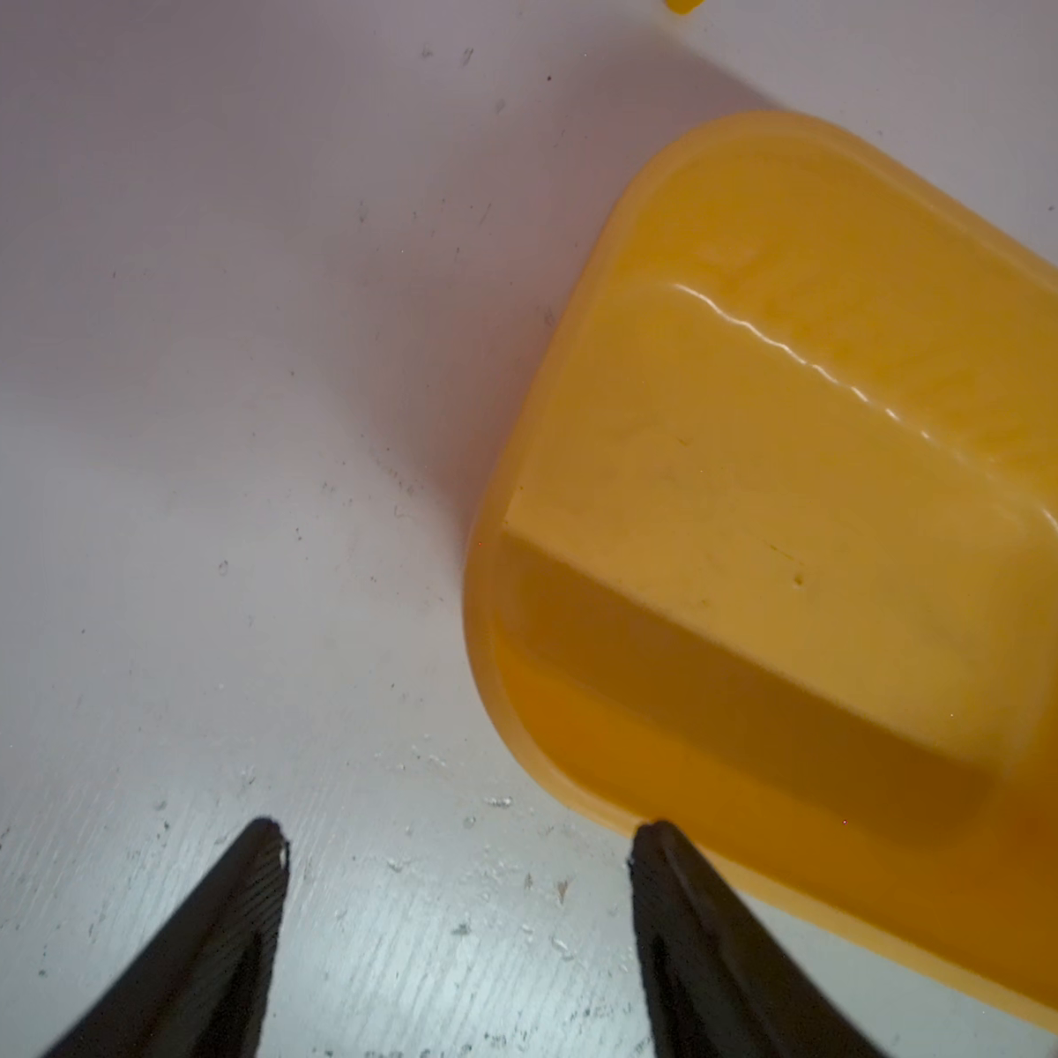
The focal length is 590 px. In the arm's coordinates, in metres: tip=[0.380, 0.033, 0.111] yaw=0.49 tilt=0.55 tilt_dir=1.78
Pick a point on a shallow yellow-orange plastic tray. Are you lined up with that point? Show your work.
Shallow yellow-orange plastic tray: at (885, 563)
Where the gripper would land: (405, 708)
Error right in the picture ≈ 0.176 m
Error up in the picture ≈ 0.042 m
Picture right, in the arm's axes = (cos(yaw), sin(yaw)) = (cos(0.49), sin(0.49)) = (0.882, 0.471)
Picture up, in the arm's axes = (-sin(yaw), cos(yaw)) = (-0.471, 0.882)
Move = error right × picture right + error up × picture up = 0.176 × (0.882, 0.471) + 0.042 × (-0.471, 0.882) = (0.135, 0.120) m
New position = tip + move = (0.380, 0.033) + (0.135, 0.120) = (0.515, 0.153) m
Length of the move = √(0.135² + 0.120²) = 0.181 m
Lined up (within 0.02 m)? 0.181 ≥ 0.02, so no
